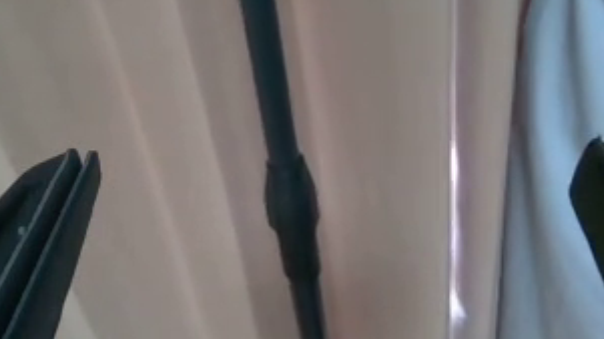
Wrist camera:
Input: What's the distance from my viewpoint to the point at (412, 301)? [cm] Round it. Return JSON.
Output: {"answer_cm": 77}
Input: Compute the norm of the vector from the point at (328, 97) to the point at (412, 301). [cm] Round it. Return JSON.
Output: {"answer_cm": 27}
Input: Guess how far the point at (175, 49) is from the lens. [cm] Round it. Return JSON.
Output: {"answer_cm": 53}
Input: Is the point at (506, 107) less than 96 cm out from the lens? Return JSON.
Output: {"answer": true}
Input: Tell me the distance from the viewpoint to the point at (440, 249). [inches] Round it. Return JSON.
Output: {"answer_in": 27}
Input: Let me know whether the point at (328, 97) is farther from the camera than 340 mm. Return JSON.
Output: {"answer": true}
